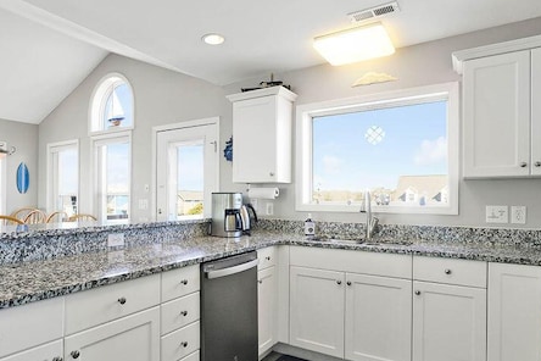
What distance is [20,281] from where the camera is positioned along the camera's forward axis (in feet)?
4.32

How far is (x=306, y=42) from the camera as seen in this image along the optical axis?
2.92 m

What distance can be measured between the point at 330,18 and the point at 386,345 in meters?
2.20

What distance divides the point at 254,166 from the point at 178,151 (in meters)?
1.37

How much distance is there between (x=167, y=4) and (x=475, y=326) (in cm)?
266

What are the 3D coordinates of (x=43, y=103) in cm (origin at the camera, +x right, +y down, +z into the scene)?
(-344, -117, 521)

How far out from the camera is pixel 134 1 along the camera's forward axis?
2.18 m

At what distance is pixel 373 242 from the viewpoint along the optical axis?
9.73 feet

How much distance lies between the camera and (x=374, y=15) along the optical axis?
8.29 feet

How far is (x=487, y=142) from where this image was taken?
100 inches

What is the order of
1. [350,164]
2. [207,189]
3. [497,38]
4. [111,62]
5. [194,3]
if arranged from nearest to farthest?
[194,3] → [497,38] → [350,164] → [207,189] → [111,62]

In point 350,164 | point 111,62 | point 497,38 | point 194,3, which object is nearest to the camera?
point 194,3

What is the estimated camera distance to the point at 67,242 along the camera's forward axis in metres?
1.90

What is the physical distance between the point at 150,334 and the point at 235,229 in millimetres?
1456

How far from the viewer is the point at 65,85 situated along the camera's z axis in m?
5.07

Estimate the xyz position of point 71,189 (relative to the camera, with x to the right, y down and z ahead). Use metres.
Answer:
(-3.10, 0.14, 5.34)

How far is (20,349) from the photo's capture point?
1.12 meters

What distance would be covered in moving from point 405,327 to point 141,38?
8.90ft

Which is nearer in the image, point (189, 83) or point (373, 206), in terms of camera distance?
point (373, 206)

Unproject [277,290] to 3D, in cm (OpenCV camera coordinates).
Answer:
(4, 87, 285)

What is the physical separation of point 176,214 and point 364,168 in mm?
2201

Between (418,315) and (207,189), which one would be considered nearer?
(418,315)

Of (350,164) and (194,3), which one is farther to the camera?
(350,164)
